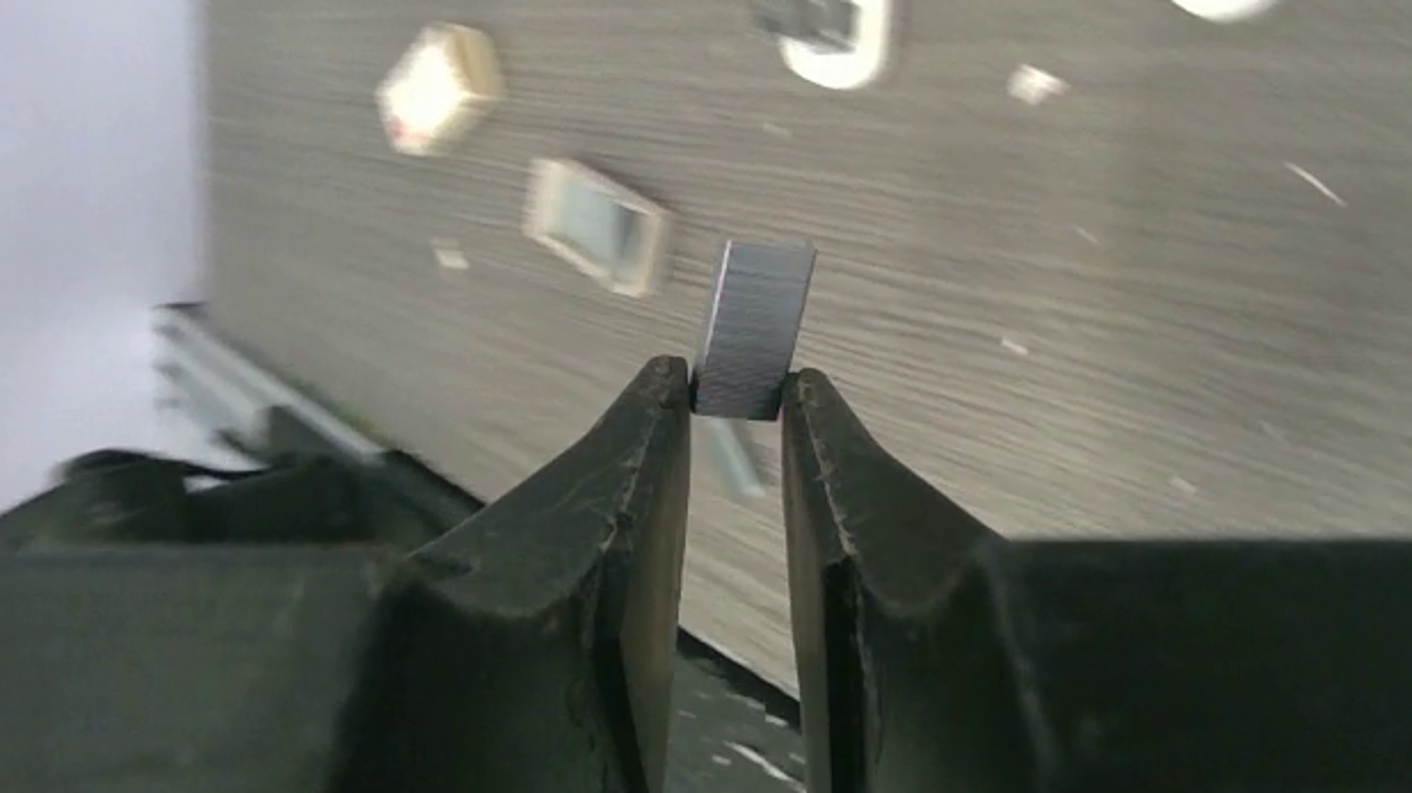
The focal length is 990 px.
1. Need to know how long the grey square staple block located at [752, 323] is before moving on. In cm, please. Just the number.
2.8
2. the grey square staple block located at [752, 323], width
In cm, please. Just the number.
1.3
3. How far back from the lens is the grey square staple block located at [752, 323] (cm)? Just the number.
14.6
